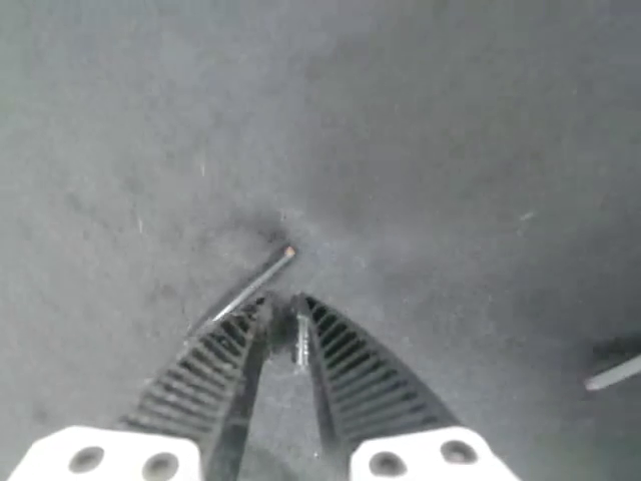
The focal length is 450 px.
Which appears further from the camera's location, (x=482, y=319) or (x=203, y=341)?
(x=482, y=319)

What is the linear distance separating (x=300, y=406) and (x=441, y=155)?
10.0cm

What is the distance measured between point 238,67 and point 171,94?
2.4 cm

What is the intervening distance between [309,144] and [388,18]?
0.133 feet

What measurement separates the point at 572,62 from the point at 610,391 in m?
0.097

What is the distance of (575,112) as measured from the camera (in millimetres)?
120

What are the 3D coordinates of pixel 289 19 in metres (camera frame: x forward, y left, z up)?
(0.130, 0.007, 0.061)

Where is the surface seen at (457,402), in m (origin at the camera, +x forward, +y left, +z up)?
(0.150, -0.047, -0.055)

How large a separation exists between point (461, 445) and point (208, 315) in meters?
0.107

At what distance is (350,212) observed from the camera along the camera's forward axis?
141 mm

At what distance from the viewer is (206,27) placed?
13.6cm

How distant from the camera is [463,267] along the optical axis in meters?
0.138

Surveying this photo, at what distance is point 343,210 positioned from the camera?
14.2cm

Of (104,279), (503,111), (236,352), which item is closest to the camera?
(236,352)

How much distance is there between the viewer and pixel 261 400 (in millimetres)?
168

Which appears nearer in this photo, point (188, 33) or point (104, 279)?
point (188, 33)

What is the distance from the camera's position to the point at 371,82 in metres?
0.130

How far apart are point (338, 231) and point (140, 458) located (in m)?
0.088

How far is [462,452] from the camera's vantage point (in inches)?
3.02

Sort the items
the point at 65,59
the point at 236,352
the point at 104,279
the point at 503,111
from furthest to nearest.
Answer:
the point at 104,279, the point at 65,59, the point at 503,111, the point at 236,352

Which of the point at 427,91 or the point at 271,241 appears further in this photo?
the point at 271,241

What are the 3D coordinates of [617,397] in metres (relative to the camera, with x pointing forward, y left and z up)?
(0.138, -0.092, -0.049)

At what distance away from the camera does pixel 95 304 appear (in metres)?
0.173
